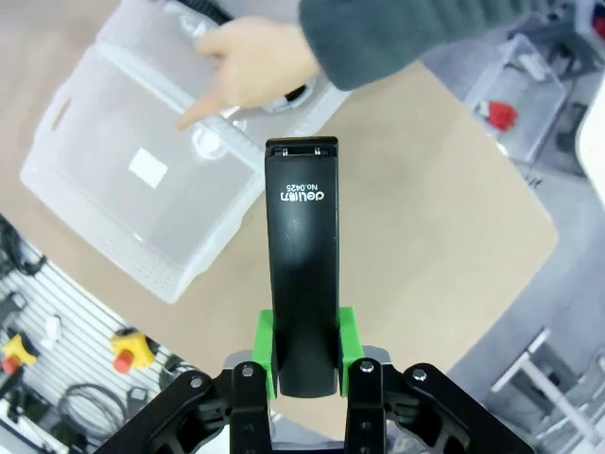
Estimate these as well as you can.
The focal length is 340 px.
3D dist the spot at 399,368 to the small black stapler at 302,274 (cm)	52.9
the spot at 293,16 ↔ the spot at 176,391 distance (cm)	45.3
line length the spot at 305,231 to the spot at 235,168 (cm)	35.1
nearest to cam (the spot at 235,168|the small black stapler at 302,274)	small black stapler at 302,274
range the spot at 293,163 to the spot at 575,96 (cm)	195.0
z offset the spot at 575,96 from the spot at 293,16 (cm)	88.3
farther item, the spot at 305,231 vs the spot at 176,391	spot at 305,231
